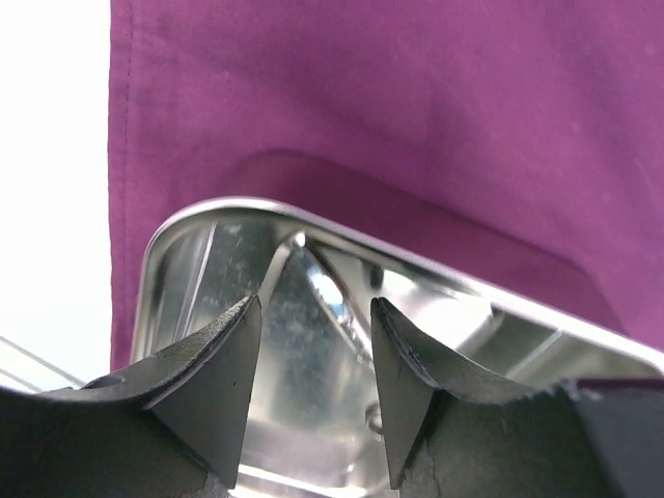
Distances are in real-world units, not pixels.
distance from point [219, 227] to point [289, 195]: 0.053 meters
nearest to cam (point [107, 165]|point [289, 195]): Point [289, 195]
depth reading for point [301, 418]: 0.221 meters
